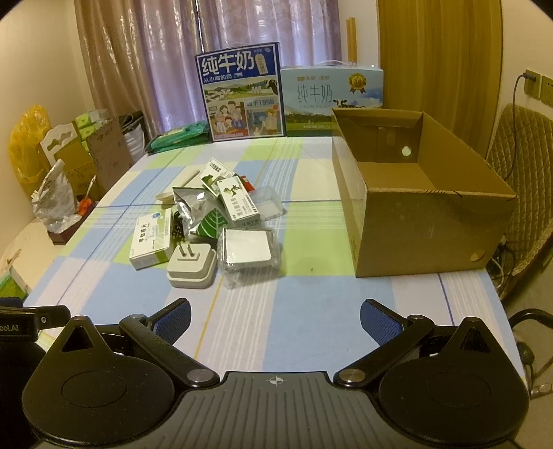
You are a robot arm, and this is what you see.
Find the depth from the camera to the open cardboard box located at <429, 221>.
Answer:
248 mm from the camera.
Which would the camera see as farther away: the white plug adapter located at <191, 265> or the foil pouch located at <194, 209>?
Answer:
The foil pouch is further.
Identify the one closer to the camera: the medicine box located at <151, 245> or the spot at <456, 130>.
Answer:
That would be the medicine box located at <151, 245>.
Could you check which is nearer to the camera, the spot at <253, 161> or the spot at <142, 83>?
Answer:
It's the spot at <253, 161>.
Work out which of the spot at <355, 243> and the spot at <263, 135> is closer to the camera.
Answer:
Going with the spot at <355, 243>.
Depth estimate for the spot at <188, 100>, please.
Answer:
Close to 1504 mm.
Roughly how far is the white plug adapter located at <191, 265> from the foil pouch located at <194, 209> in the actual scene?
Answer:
Around 132 mm, point to point.
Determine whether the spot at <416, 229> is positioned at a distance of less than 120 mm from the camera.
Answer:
nope
